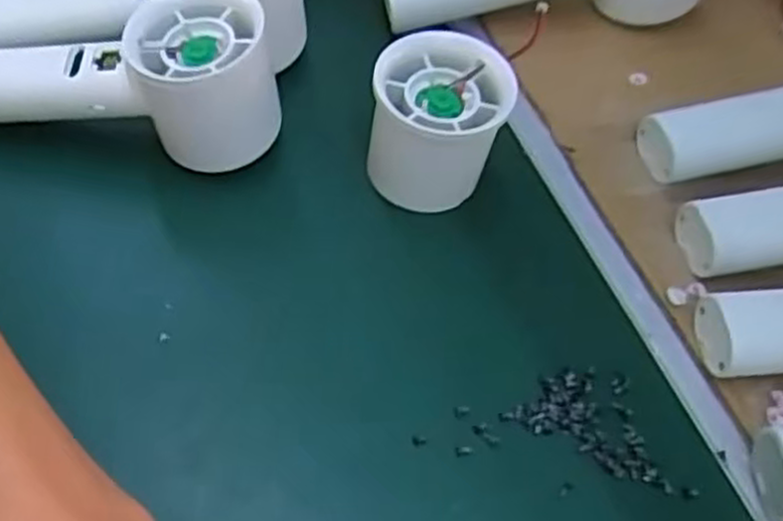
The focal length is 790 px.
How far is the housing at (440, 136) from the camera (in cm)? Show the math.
Endpoints: (442, 30), (442, 213)
True size ≈ 7.8 cm
Size in the image = 213 - 30 = 183 px
Distance from the camera = focal length * true size / size in the image = 790 * 7.8 / 183 = 33.7 cm
